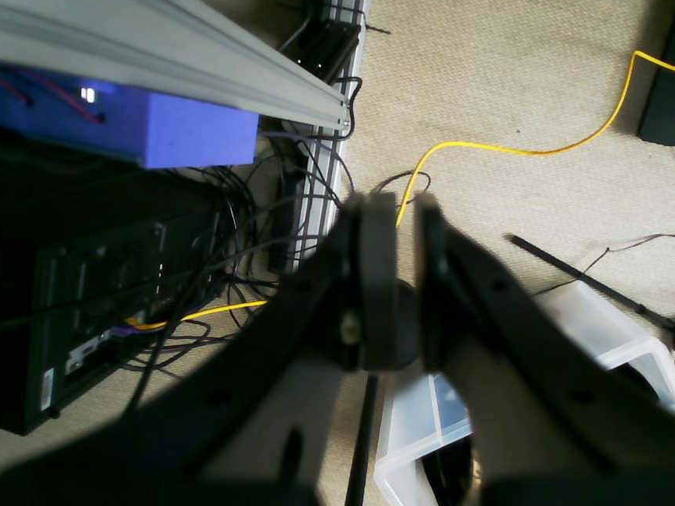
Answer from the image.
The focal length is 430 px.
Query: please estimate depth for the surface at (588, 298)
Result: 76.9 centimetres
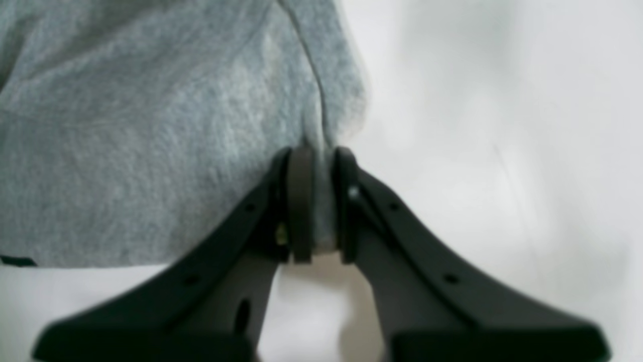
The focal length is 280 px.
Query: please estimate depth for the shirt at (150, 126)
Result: 11.5 centimetres
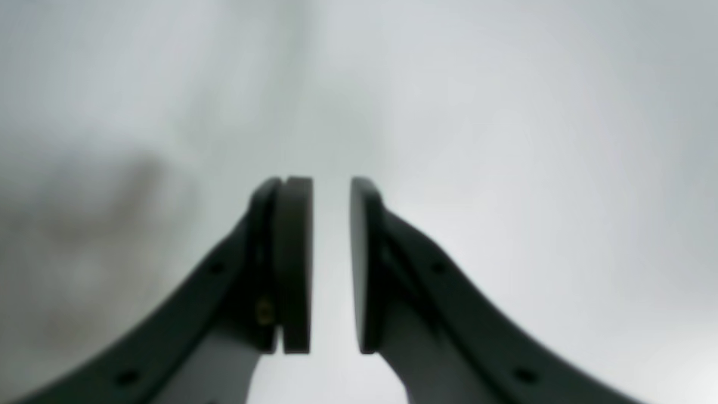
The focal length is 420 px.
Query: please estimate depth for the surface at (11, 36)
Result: 16.7 centimetres
